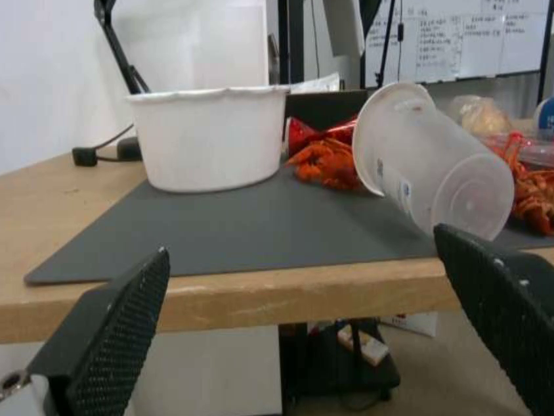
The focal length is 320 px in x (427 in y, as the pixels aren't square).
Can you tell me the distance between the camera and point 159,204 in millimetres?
372

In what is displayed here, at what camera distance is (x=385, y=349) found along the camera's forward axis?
1.23 meters

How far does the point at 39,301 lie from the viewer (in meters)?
0.21

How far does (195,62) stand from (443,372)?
124.0 cm

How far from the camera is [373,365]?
1.19 meters

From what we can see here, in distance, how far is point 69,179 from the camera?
0.53 metres

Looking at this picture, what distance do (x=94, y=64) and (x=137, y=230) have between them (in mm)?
657

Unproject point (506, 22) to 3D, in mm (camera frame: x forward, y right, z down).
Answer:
(2464, 1752, -1061)

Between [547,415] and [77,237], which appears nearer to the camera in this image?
[547,415]

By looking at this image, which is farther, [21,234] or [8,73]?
[8,73]

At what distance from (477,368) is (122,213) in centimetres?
142.9

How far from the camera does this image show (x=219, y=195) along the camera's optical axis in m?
0.39

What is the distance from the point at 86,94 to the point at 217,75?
34.9 cm

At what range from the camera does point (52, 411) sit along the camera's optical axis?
61 millimetres

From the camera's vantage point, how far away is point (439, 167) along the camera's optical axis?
21.7cm

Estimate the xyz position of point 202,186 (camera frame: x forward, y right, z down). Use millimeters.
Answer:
(392, -92, -19)

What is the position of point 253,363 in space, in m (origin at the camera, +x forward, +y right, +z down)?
(1.006, -0.077, 0.373)

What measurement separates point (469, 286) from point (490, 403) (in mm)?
1347

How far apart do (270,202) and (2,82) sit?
33.60 inches

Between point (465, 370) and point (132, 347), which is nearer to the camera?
point (132, 347)

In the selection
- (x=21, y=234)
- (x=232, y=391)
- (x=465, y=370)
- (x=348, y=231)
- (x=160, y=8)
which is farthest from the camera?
(x=465, y=370)

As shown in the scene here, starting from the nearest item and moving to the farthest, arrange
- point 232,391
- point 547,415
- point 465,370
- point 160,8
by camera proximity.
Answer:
point 547,415 → point 160,8 → point 232,391 → point 465,370

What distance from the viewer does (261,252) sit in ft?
0.82
